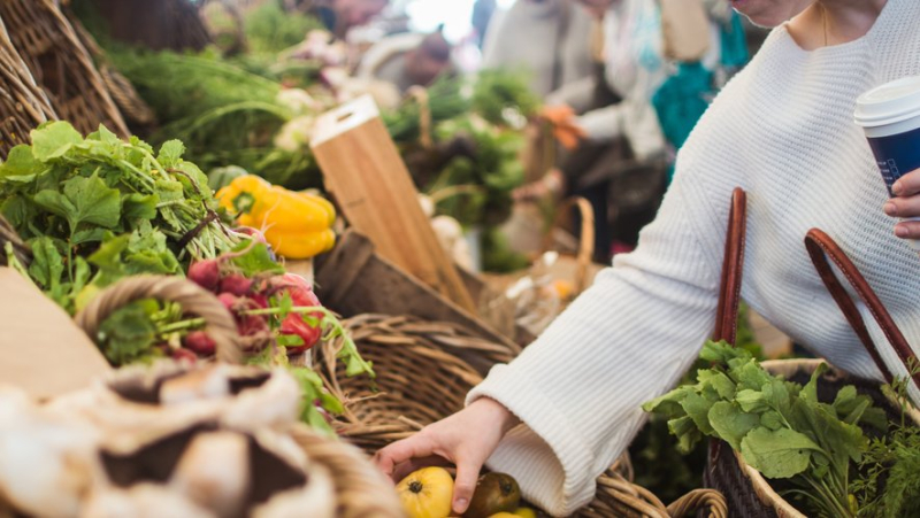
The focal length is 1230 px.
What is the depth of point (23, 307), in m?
0.941
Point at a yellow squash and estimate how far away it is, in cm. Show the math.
Location: (282, 216)
Opposite edges: (222, 188), (335, 241)
Span in the image = √((335 − 222)² + (241 − 188)²) = 125 px
Real span ≈ 15.0 cm
Distance from the camera = focal length × real span ÷ span in the image = 1230 × 15.0 ÷ 125 = 147.6 cm
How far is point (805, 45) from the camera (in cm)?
127.8
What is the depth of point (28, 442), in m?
0.847
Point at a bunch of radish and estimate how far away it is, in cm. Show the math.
Location: (260, 308)
Opposite edges: (189, 278), (327, 325)
Span in the image = √((327 − 189)² + (325 − 278)²) = 146 px
Real span ≈ 12.1 cm
Distance from the camera = focal length × real span ÷ span in the image = 1230 × 12.1 ÷ 146 = 101.9 cm
